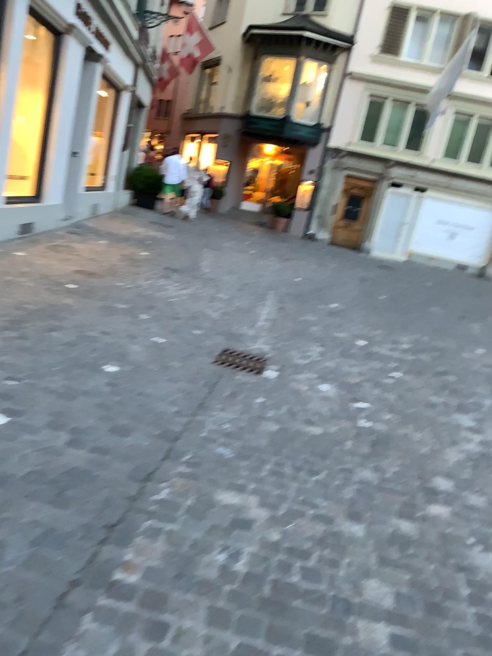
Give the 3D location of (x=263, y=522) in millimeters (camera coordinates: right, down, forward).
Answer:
(74, 798, 2146)

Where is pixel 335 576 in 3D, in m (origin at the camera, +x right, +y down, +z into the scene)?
(0.32, 0.90, 1.91)

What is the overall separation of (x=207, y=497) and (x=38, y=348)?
5.47 ft

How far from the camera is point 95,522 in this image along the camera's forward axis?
6.37 feet

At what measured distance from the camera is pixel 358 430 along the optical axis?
323 centimetres

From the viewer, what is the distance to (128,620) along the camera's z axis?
5.15 ft

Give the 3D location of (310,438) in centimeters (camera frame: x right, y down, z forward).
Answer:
(36, 65, 300)

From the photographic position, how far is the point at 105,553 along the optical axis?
1.81 meters

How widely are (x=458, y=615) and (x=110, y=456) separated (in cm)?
148

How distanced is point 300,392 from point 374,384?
0.76 meters

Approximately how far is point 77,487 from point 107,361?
54.4 inches

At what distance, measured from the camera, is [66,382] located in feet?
9.81

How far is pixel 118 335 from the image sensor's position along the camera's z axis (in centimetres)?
394

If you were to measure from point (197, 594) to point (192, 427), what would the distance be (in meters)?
1.18

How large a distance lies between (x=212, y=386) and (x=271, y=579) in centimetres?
171

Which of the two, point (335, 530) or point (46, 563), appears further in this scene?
point (335, 530)

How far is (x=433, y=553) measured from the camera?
215 cm

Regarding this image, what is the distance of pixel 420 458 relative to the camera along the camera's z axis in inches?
117

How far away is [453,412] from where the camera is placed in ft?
12.2
